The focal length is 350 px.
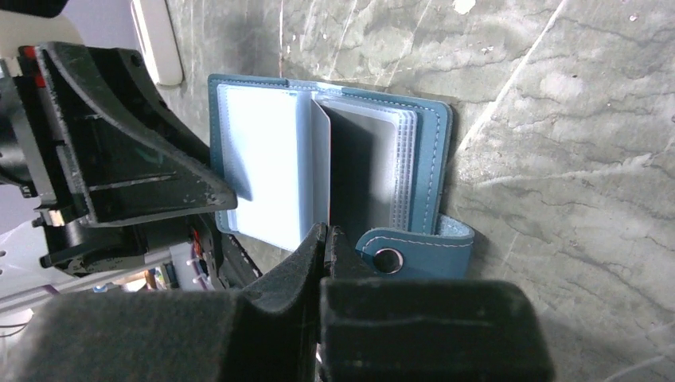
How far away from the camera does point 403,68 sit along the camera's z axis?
13.0cm

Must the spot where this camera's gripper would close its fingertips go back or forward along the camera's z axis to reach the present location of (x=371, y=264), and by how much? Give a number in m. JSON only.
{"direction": "back", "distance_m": 0.025}

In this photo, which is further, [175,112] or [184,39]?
[175,112]

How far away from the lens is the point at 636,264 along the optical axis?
8.5cm

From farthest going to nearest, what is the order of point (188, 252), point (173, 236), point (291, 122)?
point (188, 252) → point (173, 236) → point (291, 122)

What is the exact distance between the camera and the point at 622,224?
8.6cm

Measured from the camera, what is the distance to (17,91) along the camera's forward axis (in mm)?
174

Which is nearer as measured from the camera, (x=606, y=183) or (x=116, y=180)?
(x=606, y=183)

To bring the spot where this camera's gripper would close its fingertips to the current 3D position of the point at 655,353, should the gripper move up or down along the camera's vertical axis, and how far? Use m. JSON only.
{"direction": "down", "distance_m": 0.023}

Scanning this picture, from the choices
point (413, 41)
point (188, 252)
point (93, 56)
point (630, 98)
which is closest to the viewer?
point (630, 98)

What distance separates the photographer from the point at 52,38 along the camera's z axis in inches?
7.94

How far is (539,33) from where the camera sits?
9.1 cm

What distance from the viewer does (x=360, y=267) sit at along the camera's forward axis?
0.09m

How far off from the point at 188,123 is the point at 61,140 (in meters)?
0.23

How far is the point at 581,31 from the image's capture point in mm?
84

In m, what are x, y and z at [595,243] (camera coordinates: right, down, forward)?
(0.067, 0.014, 0.091)

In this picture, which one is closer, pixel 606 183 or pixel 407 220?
pixel 606 183

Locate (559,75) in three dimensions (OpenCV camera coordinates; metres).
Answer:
(0.056, -0.030, 0.090)

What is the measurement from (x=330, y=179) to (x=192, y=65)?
0.822ft

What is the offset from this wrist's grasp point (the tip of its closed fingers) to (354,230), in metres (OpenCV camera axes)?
(0.011, 0.002, 0.023)

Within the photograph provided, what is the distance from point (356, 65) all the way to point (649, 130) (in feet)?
0.35

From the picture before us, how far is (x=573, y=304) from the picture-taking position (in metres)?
0.10

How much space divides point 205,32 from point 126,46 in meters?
0.38

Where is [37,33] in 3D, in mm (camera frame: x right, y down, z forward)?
(-174, -89, 195)

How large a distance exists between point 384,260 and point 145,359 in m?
0.10

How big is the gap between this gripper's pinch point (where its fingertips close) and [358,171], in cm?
3.1

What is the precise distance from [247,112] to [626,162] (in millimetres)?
170
